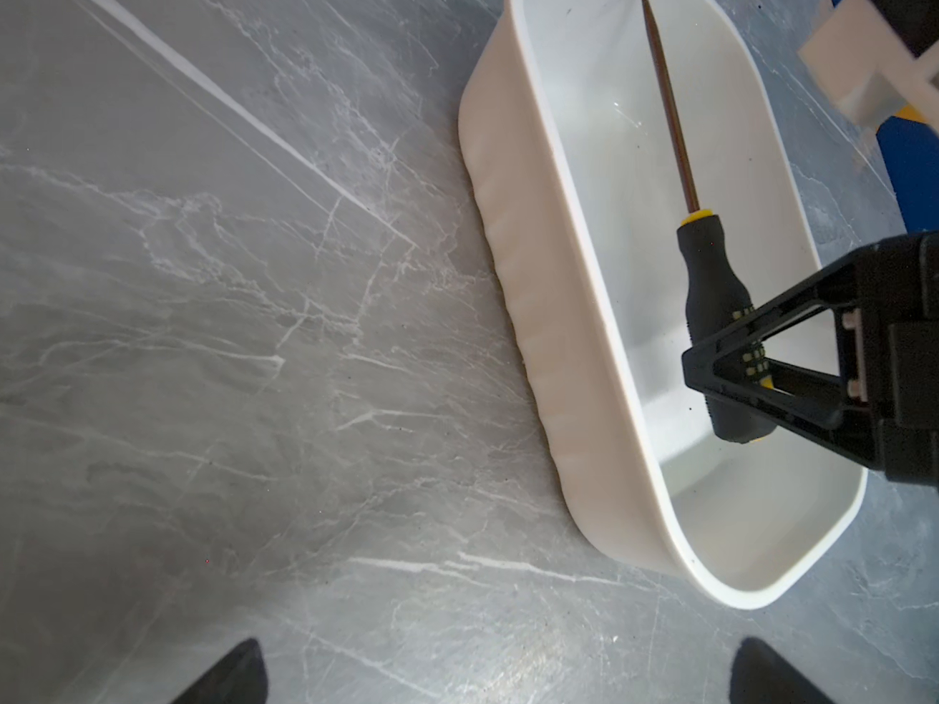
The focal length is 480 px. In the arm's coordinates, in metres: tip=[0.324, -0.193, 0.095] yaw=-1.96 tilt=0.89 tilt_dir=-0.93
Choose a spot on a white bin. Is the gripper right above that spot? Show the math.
White bin: at (579, 54)
Spot straight below the gripper: (381, 611)
Gap right in the picture ≈ 0.070 m
Gap up in the picture ≈ 0.231 m
Picture right, in the arm's axes = (cos(yaw), sin(yaw)) = (cos(-1.96), sin(-1.96)) = (-0.379, -0.925)
Picture up, in the arm's axes = (-sin(yaw), cos(yaw)) = (0.925, -0.379)
Move = gap right * picture right + gap up * picture up = 0.070 * (-0.379, -0.925) + 0.231 * (0.925, -0.379) = (0.187, -0.152) m
New position = tip + move = (0.324, -0.193) + (0.187, -0.152) = (0.511, -0.345) m
Length of the move = sqrt(0.187^2 + (-0.152)^2) = 0.241 m
Lined up (within 0.02 m)? 0.241 >= 0.02, so no
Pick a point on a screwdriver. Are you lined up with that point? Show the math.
Screwdriver: at (717, 295)
Spot straight below the gripper: (381, 611)
Gap right in the picture ≈ 0.120 m
Gap up in the picture ≈ 0.115 m
Picture right, in the arm's axes = (cos(yaw), sin(yaw)) = (cos(-1.96), sin(-1.96)) = (-0.379, -0.925)
Picture up, in the arm's axes = (-sin(yaw), cos(yaw)) = (0.925, -0.379)
Move = gap right * picture right + gap up * picture up = 0.120 * (-0.379, -0.925) + 0.115 * (0.925, -0.379) = (0.061, -0.155) m
New position = tip + move = (0.324, -0.193) + (0.061, -0.155) = (0.385, -0.348) m
Length of the move = sqrt(0.061^2 + (-0.155)^2) = 0.167 m
Lined up (within 0.02 m)? 0.167 >= 0.02, so no
